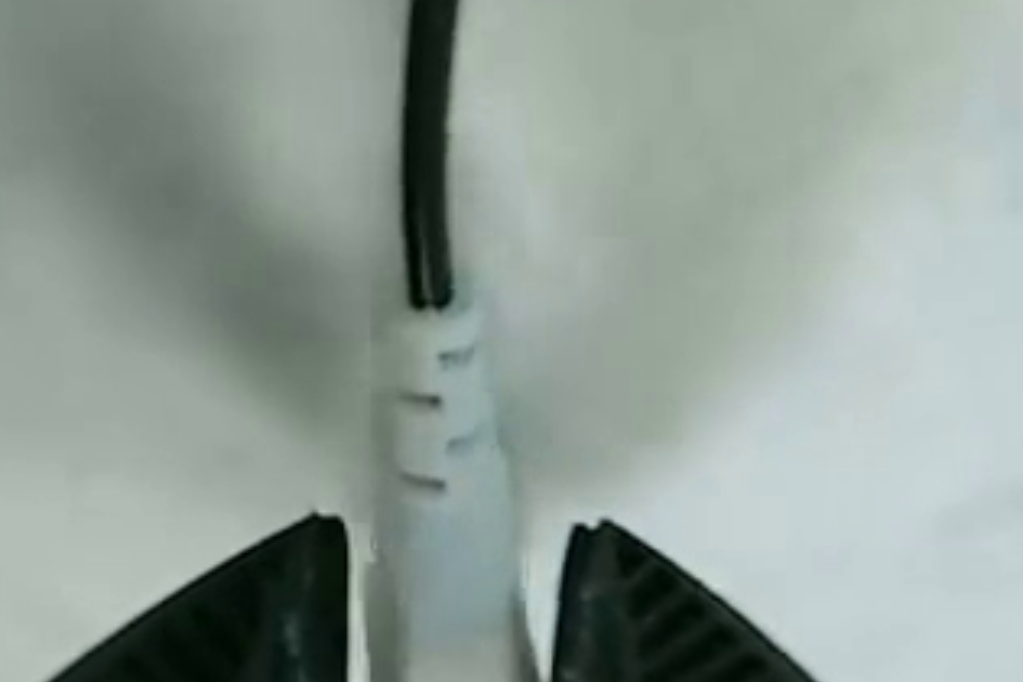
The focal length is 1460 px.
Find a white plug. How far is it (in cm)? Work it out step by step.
Position in the image: (446, 628)
Opposite edges: (368, 584), (517, 564)
Size in pixels = sqrt((517 - 368)**2 + (584 - 564)**2) = 150 px
Actual size ~ 1.3 cm
Distance from the camera = focal length * actual size / size in pixels = 1460 * 1.3 / 150 = 12.7 cm
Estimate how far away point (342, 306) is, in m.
0.116
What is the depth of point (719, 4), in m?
0.095
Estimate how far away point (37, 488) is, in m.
0.134
